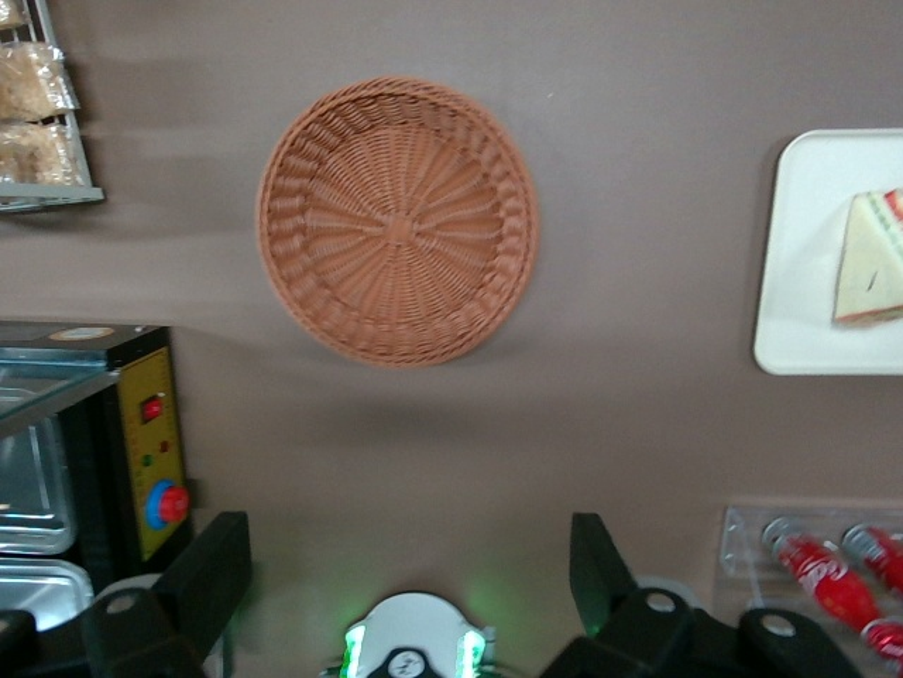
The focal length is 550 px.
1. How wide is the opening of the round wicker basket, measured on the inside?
27 centimeters
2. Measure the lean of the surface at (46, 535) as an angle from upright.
65°
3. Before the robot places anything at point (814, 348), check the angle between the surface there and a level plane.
0°
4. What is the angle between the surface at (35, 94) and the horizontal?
5°
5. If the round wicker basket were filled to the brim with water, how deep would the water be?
4 centimeters
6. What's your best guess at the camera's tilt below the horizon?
76°
